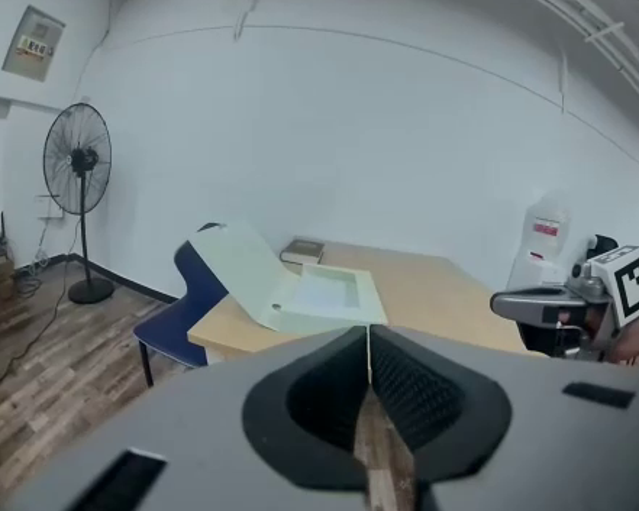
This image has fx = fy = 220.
Input: Give a pixel on a desk, and its distance along the optical axis in mm.
Output: column 444, row 290, 794 millimeters
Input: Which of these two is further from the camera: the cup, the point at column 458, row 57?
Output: not in the image
Input: Find the pale open box. Give the pixel, then the depth in mm.
Output: column 326, row 293, 690 millimeters
Input: Need depth of the point at column 300, row 229 from the camera.
Output: 1386 millimeters
Input: I'd like to know how much farther the point at column 397, row 296 is than the point at column 494, row 368 from where the camera is.
Output: 673 millimeters
